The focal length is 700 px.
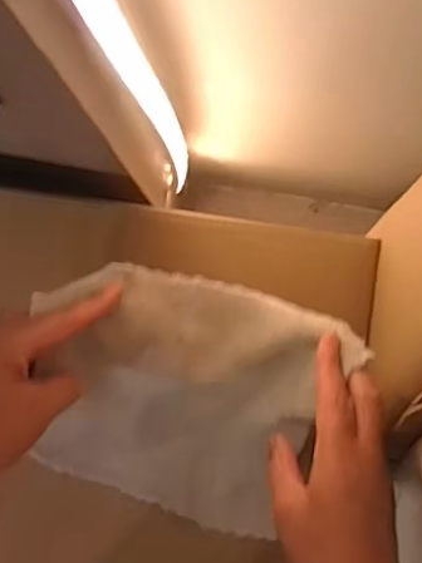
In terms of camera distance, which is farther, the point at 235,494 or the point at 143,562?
the point at 143,562

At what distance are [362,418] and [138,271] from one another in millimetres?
180

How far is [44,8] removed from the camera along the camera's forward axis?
31.8cm

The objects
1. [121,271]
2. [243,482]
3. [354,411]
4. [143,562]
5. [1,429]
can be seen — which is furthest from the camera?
[143,562]

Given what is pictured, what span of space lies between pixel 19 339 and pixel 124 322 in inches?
3.58

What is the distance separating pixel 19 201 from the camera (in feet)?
2.001

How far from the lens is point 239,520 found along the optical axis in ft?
1.786

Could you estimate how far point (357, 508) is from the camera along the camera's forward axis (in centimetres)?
39.1

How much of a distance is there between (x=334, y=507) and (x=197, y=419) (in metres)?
0.167

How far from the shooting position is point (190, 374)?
0.494m

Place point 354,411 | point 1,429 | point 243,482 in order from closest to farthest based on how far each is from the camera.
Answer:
point 1,429, point 354,411, point 243,482

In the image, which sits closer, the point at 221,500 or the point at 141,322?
the point at 141,322

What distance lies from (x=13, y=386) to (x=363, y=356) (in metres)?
0.205

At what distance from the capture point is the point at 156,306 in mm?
480

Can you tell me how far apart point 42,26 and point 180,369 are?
24.8cm

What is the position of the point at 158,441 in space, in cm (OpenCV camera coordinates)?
(-4.0, 12.5, 55.3)

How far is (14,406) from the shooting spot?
1.259 ft

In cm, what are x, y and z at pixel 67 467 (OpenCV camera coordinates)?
(-11.3, 14.7, 57.0)

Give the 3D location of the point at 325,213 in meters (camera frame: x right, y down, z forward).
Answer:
(0.171, -0.101, 1.029)

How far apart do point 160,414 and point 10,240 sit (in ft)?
0.649

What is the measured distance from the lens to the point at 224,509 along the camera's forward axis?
54.9cm

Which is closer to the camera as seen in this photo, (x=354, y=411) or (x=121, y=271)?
(x=354, y=411)

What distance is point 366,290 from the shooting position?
1.871ft
